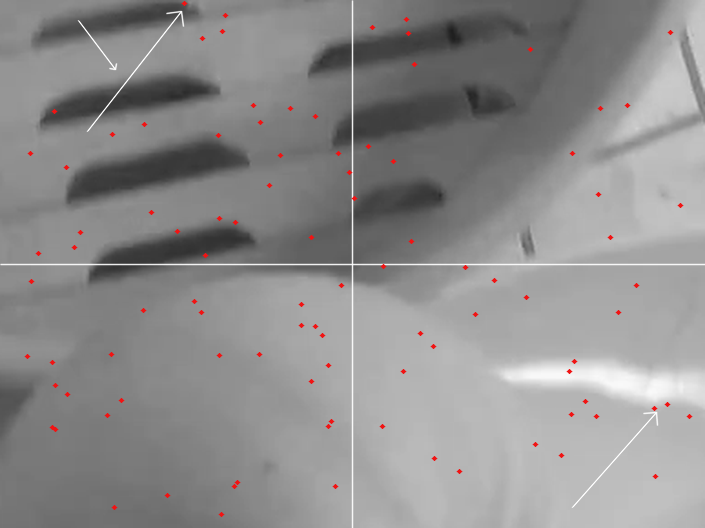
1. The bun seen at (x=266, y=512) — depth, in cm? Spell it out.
eleven centimetres
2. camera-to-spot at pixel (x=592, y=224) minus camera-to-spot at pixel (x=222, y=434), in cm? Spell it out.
twenty-four centimetres
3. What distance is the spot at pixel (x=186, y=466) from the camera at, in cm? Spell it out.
eleven centimetres
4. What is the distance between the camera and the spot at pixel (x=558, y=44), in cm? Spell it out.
twenty-nine centimetres
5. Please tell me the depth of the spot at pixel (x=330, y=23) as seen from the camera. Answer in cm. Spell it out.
twenty-nine centimetres
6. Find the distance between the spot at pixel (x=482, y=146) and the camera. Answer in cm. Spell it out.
twenty-nine centimetres
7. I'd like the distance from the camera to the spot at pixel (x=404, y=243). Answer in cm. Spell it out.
twenty-eight centimetres
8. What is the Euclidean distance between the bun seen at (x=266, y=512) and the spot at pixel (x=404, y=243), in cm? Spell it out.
seventeen centimetres
